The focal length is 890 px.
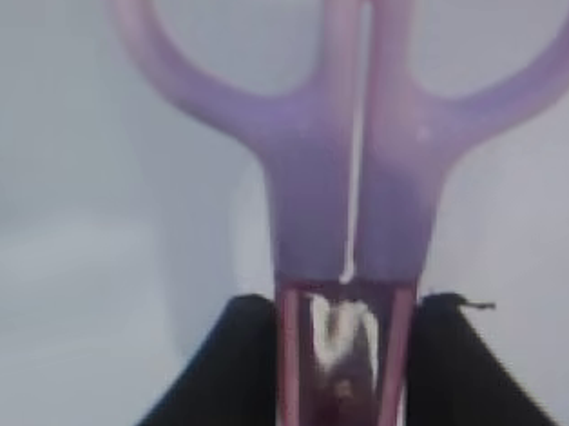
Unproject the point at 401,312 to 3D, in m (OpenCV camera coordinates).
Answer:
(0.015, 0.012, 0.112)

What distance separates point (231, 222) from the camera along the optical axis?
0.192 metres

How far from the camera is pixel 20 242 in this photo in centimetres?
18.9

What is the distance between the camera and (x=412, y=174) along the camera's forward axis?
0.107m

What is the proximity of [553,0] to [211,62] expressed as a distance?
73mm

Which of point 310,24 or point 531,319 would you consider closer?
point 310,24

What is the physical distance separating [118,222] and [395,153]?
97mm

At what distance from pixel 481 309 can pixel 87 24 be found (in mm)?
105

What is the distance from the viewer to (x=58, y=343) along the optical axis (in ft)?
0.646

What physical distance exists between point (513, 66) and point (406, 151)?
91 millimetres

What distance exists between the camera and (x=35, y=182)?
0.609 ft

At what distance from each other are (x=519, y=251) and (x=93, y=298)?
0.308 feet

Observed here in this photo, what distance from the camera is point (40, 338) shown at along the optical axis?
196 millimetres

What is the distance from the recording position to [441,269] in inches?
7.86

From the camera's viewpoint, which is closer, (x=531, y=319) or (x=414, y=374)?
(x=414, y=374)

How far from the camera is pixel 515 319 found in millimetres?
205

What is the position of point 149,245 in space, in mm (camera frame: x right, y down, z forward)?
(-28, 7, 192)

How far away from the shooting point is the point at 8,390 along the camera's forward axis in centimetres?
19.9

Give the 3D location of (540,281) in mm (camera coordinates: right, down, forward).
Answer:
(58, 16, 203)

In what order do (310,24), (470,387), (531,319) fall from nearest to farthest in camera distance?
(470,387)
(310,24)
(531,319)

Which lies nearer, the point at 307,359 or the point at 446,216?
the point at 307,359

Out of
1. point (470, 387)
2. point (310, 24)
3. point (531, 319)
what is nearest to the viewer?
point (470, 387)
